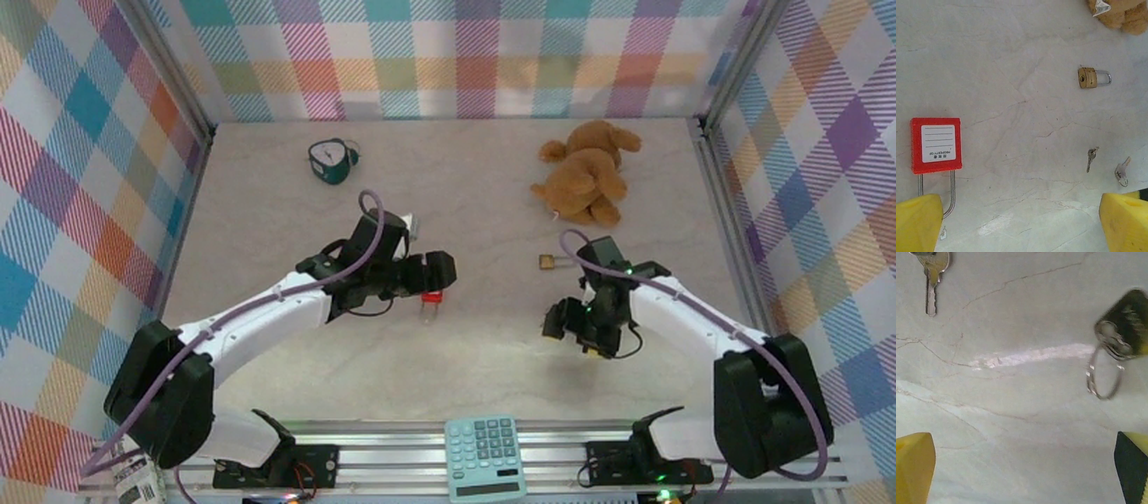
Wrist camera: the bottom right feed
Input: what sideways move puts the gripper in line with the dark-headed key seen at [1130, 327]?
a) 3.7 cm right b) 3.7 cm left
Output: a)
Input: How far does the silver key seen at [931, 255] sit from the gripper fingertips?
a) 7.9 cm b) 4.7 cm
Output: a)
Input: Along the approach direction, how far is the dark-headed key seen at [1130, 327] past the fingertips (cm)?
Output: 1.9 cm
